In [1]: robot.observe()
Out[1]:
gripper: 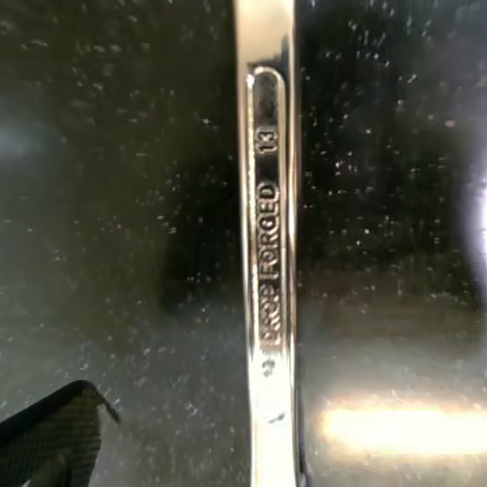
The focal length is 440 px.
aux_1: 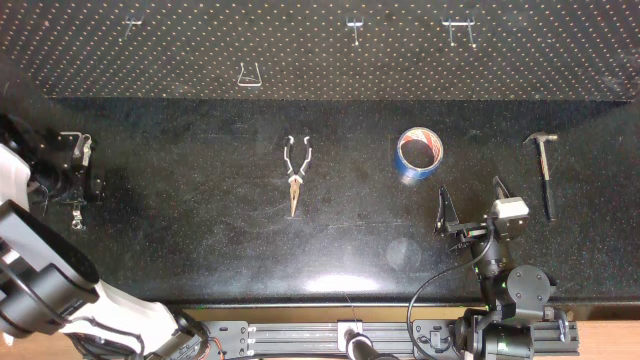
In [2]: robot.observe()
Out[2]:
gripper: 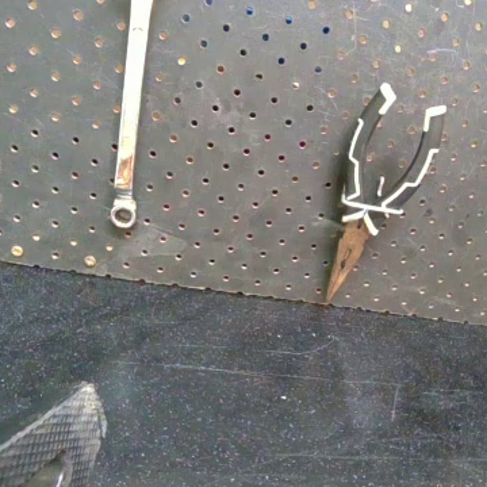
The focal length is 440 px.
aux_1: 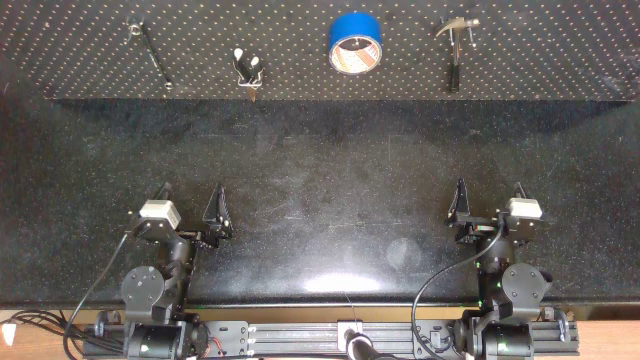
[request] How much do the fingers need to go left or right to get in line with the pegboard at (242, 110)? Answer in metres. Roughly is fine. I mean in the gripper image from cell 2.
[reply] left by 0.06m
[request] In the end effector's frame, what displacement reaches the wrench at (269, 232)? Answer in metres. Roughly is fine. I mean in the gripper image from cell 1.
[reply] left by 0.01m / up by 0.03m / forward by 0.03m
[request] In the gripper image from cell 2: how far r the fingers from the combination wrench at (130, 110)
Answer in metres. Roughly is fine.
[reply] 0.27m
